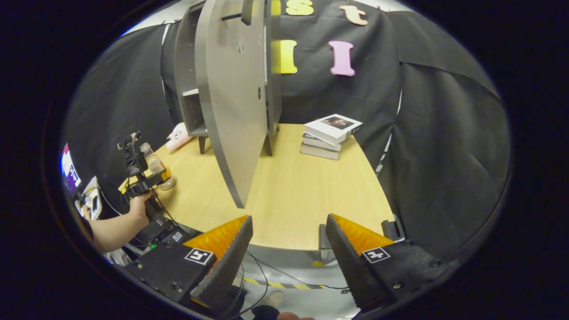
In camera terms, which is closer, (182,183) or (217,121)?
(217,121)

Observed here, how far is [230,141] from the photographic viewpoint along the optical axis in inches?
8.11

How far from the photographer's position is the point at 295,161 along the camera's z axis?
0.59m

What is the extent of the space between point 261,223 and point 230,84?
377 mm

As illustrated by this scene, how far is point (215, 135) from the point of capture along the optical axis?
171mm

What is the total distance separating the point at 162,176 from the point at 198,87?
443mm

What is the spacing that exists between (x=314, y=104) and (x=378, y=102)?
1.469 feet

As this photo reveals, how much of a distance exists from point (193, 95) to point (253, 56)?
0.40m

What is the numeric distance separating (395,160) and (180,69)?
1.41m

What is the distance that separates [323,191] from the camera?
1.530 feet

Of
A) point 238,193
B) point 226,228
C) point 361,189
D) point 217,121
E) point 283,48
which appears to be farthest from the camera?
point 283,48

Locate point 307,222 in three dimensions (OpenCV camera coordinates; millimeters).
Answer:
(63, 194, 378)

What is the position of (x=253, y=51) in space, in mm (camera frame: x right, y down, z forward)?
(-72, -280, 250)

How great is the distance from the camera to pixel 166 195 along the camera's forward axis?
434 mm

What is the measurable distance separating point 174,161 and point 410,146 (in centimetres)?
135.7

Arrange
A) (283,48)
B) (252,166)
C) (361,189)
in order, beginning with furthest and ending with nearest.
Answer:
(283,48), (361,189), (252,166)

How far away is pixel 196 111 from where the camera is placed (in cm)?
55.0

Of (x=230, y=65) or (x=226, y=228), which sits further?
(x=230, y=65)

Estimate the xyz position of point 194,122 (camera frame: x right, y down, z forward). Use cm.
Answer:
(-39.3, -18.7, 55.6)

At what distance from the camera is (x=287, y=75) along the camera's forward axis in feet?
2.44

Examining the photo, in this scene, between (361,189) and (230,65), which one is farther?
(361,189)

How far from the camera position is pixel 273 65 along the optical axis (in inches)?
17.25

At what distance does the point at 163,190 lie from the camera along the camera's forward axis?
1.490 ft
